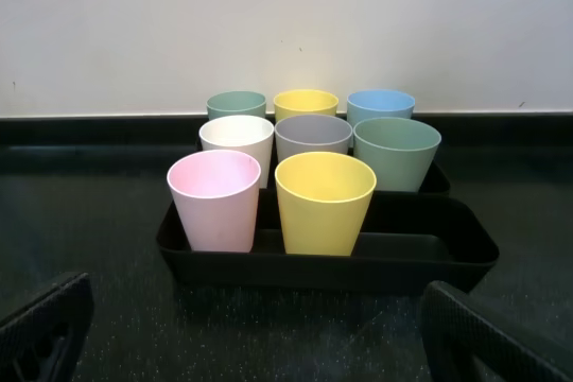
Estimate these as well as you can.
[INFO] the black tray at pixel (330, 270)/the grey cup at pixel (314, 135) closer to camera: The black tray
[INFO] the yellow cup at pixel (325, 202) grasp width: 6 centimeters
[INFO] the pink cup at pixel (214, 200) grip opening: 7 centimeters
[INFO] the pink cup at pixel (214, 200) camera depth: 24 centimeters
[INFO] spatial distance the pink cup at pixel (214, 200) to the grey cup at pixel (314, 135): 16 centimeters
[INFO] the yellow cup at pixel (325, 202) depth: 23 centimeters
